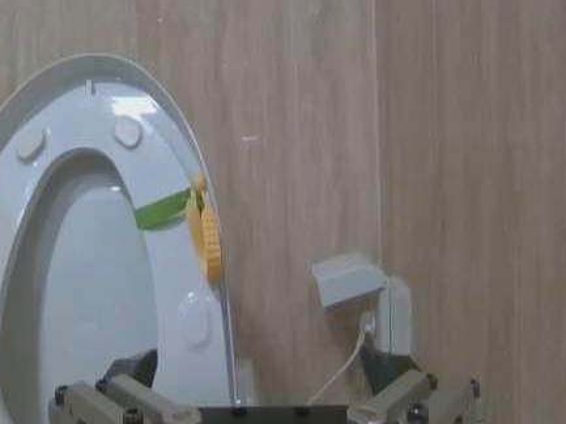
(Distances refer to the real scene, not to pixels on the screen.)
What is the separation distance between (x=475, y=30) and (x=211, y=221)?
13.00 inches

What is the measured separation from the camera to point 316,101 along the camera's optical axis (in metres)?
0.813

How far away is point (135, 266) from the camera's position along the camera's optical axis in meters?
0.536

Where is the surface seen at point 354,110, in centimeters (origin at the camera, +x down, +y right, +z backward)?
(-14.3, 13.2, -81.8)

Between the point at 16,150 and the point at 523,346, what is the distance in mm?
592

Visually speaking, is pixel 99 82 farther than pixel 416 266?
No

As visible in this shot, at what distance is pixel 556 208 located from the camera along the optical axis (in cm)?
37.6

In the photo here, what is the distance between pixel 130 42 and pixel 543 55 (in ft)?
2.132

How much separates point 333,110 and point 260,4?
20.0cm

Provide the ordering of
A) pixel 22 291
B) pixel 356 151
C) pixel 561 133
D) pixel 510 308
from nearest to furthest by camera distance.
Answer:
pixel 561 133 < pixel 510 308 < pixel 22 291 < pixel 356 151

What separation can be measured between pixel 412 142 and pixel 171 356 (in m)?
0.427

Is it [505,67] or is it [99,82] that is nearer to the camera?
[505,67]

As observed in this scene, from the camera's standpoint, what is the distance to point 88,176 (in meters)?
0.540

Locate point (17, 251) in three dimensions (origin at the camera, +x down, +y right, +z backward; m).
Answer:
(0.036, -0.328, -0.494)

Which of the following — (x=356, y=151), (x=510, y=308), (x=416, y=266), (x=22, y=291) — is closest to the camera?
(x=510, y=308)

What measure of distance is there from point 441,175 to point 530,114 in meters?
0.173

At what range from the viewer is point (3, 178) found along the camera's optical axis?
1.659 feet

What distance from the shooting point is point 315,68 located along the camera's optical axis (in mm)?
810

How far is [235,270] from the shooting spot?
812mm

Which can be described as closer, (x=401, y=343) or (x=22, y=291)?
(x=22, y=291)

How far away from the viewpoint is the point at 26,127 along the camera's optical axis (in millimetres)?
525

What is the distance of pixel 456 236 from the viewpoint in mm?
542

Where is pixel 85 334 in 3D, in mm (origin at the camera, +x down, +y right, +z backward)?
(120, -258, -529)
